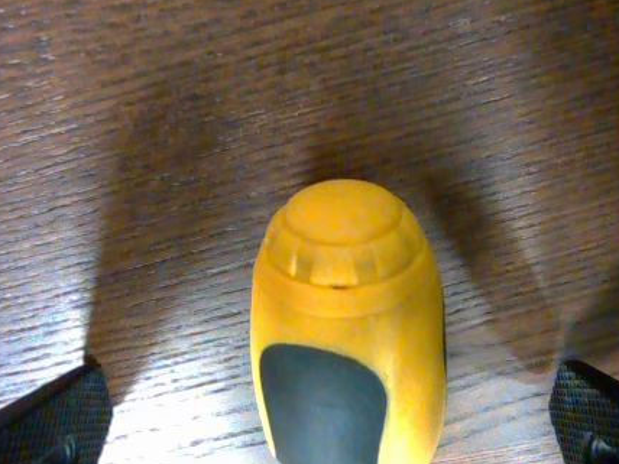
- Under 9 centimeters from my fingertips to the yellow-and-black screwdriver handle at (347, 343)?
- Yes
